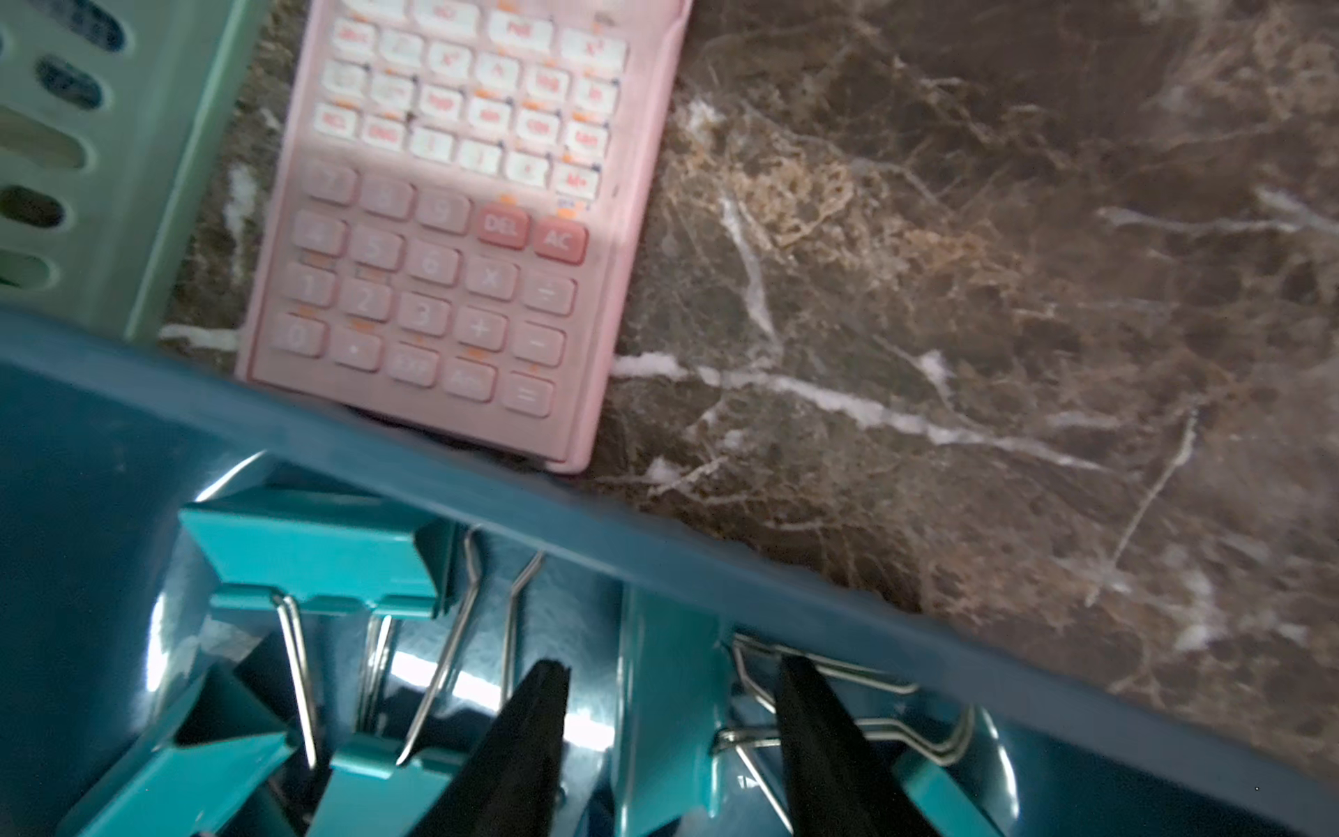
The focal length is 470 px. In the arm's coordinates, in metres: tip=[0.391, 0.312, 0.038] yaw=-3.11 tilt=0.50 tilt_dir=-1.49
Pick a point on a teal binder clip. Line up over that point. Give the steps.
Teal binder clip: pixel (671, 660)
Going straight down, the gripper lands at: (667, 663)
Error right in the image ≈ 0.001 m
Error up in the image ≈ 0.000 m
Image right, in the arm's axes = (cos(yaw), sin(yaw)) = (cos(-3.11), sin(-3.11)) = (-1.000, -0.032)
Image up, in the arm's axes = (-sin(yaw), cos(yaw)) = (0.032, -1.000)
Move = error right × image right + error up × image up = 0.001 × (-1.000, -0.032) + 0.000 × (0.032, -1.000) = (-0.001, 0.000) m
Target = tip + move = (0.391, 0.312) + (-0.001, 0.000) = (0.390, 0.312) m
Distance to move = √((-0.001)² + 0.000²) = 0.001 m
Lined up before moving (within 0.02 m)? 0.001 < 0.02, so yes
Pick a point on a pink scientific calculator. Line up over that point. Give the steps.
Pink scientific calculator: pixel (471, 141)
Going straight down, the gripper lands at: (667, 663)
Error right in the image ≈ -0.043 m
Error up in the image ≈ 0.105 m
Image right, in the arm's axes = (cos(yaw), sin(yaw)) = (cos(-3.11), sin(-3.11)) = (-1.000, -0.032)
Image up, in the arm's axes = (-sin(yaw), cos(yaw)) = (0.032, -1.000)
Move = error right × image right + error up × image up = -0.043 × (-1.000, -0.032) + 0.105 × (0.032, -1.000) = (0.046, -0.104) m
Target = tip + move = (0.391, 0.312) + (0.046, -0.104) = (0.437, 0.208) m
Distance to move = √(0.046² + (-0.104)²) = 0.114 m
Lined up before moving (within 0.02 m)? 0.114 ≥ 0.02, so no
